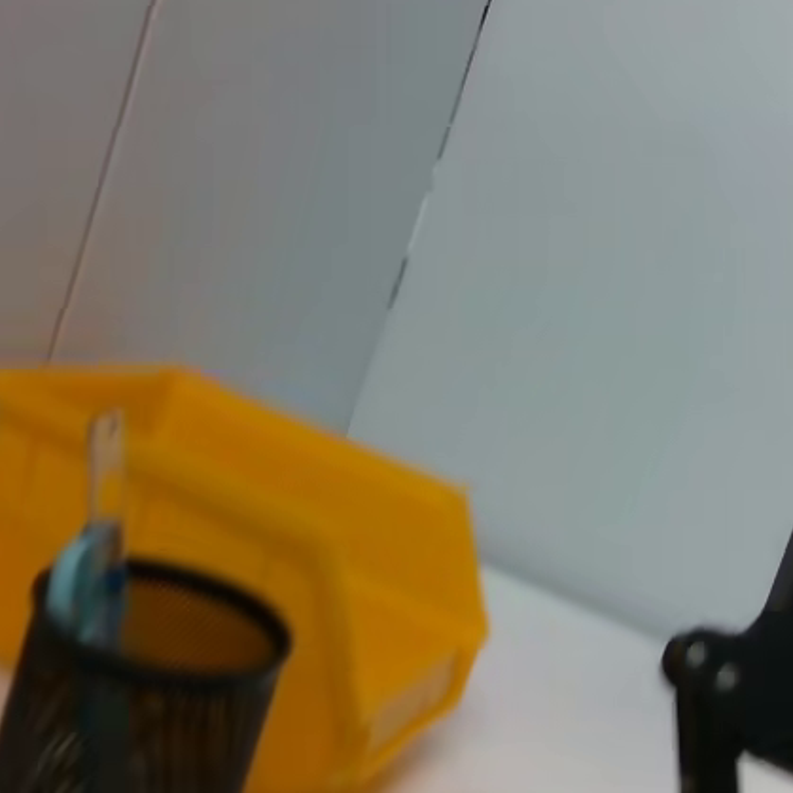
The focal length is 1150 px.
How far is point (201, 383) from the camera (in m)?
0.617
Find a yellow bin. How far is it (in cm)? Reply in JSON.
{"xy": [400, 604], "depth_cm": 56.5}
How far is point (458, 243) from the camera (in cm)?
91.7
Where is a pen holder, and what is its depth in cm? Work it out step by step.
Location: (156, 712)
Edges: (20, 662), (262, 722)
Size in pixels = √((262 − 20)² + (722 − 662)²) = 249 px
Actual size ≈ 7.4 cm
Distance from the camera = focal length × actual size / size in pixels = 1150 × 7.4 / 249 = 34.2 cm
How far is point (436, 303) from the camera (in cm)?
92.2
